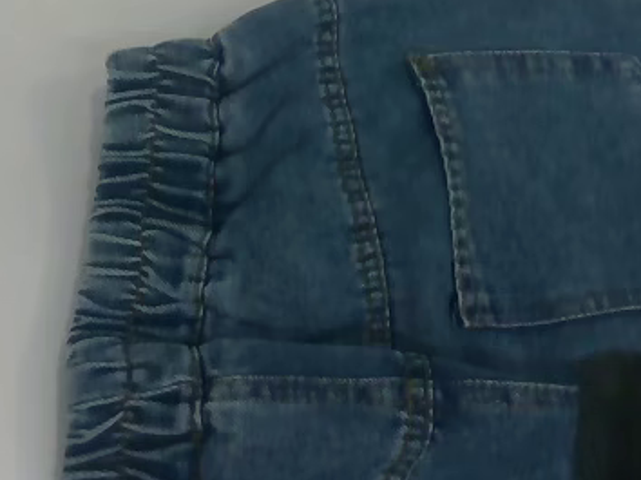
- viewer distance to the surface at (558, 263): 43.4 centimetres
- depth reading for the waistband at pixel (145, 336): 36.6 centimetres
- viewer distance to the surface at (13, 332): 37.7 centimetres
